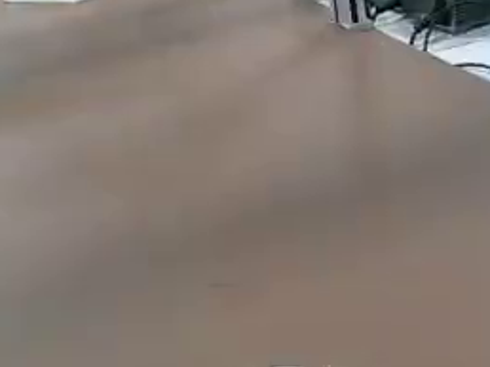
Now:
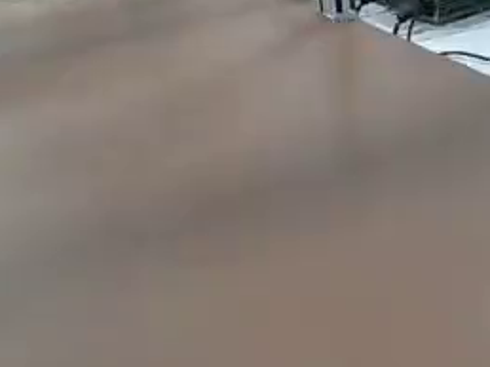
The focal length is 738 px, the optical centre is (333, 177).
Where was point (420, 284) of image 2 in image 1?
[443, 312]
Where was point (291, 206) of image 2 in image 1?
[311, 228]
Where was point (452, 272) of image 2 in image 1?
[475, 300]
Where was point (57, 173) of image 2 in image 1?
[77, 192]
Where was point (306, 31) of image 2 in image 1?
[322, 41]
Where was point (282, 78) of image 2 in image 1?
[298, 92]
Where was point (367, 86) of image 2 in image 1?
[384, 100]
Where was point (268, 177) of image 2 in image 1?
[288, 197]
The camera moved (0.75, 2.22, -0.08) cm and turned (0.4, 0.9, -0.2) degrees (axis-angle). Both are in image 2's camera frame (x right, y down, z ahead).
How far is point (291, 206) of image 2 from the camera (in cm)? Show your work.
Match in image 1: (311, 228)
Lens distortion: small
With the camera's turn undone = (311, 228) rotated by (-0.4, -0.9, 0.2) degrees = (299, 233)
Disparity in y = 233 - 206 = 27 px
Pixels from centre = 233 - 177 = 56 px
Depth = (focal length * move down - pixels from centre * move ahead) / disparity = (738 * 2.22 - 56 * (-0.08)) / 27 = (1638.36 - (-4.48)) / 27 = 1642.84 / 27 = 60.8 cm
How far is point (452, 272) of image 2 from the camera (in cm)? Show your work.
Match in image 1: (475, 300)
Lens distortion: small
With the camera's turn undone = (475, 300) rotated by (-0.4, -0.9, 0.2) degrees = (463, 305)
Disparity in y = 305 - 272 = 33 px
Pixels from centre = 305 - 177 = 128 px
Depth = (focal length * move down - pixels from centre * move ahead) / disparity = (738 * 2.22 - 128 * (-0.08)) / 33 = (1638.36 - (-10.24)) / 33 = 1648.6 / 33 = 50.0 cm
